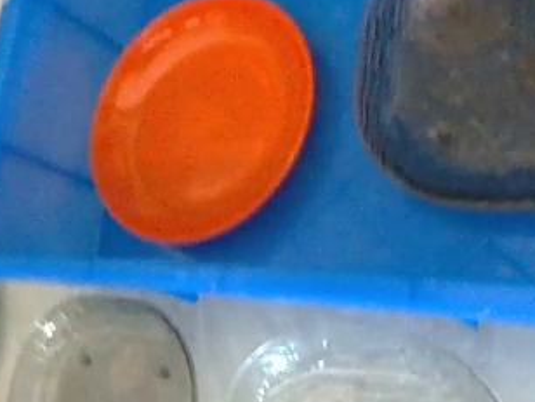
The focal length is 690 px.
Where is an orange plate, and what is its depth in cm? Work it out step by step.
Position in the image: (207, 103)
Edges: (129, 228), (275, 8)
Size in pixels = √((275 − 129)² + (228 − 8)²) = 264 px
True size ≈ 14.8 cm
Depth = focal length × true size ÷ size in pixels = 690 × 14.8 ÷ 264 = 38.7 cm
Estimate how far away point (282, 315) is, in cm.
35.7
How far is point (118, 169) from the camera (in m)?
0.415
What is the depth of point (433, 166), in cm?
30.0
